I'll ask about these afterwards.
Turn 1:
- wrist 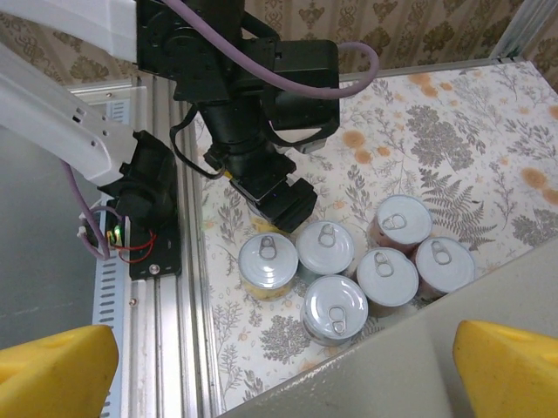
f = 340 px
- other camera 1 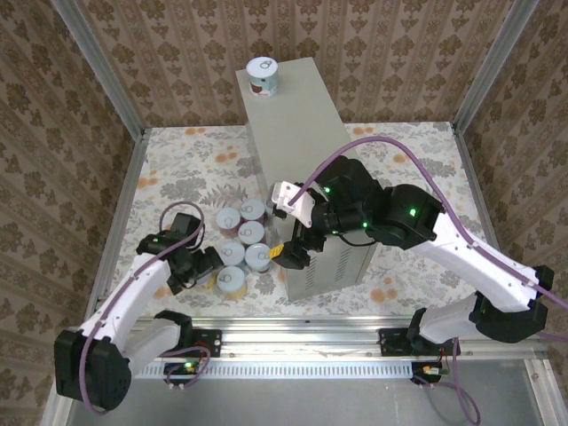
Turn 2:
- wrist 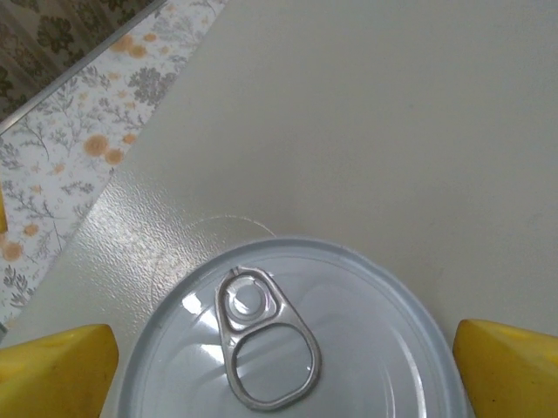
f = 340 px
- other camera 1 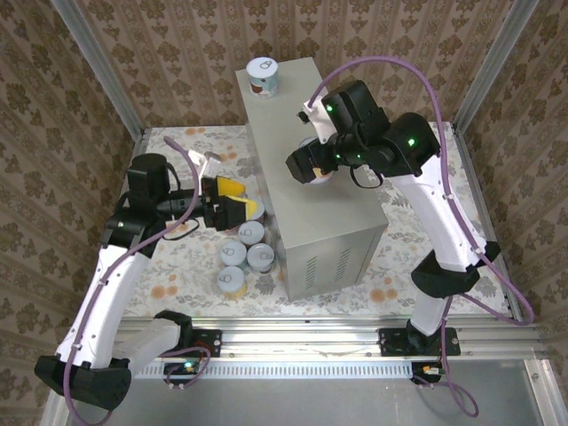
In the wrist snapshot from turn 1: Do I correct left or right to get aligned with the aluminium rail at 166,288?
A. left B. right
A. left
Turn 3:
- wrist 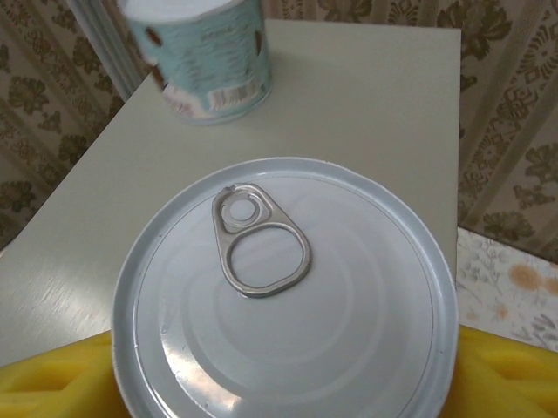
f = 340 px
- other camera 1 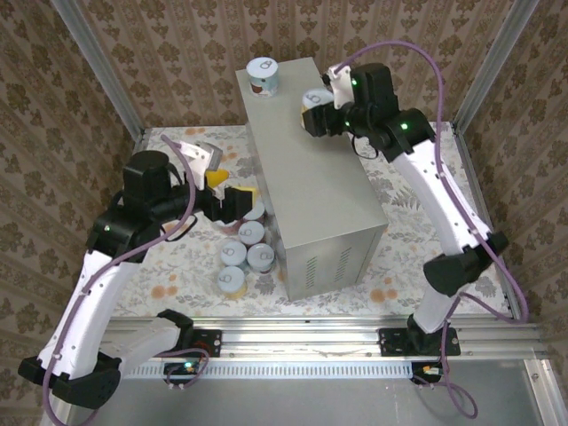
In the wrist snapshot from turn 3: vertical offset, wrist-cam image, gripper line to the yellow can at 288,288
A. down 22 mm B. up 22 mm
B. up 22 mm
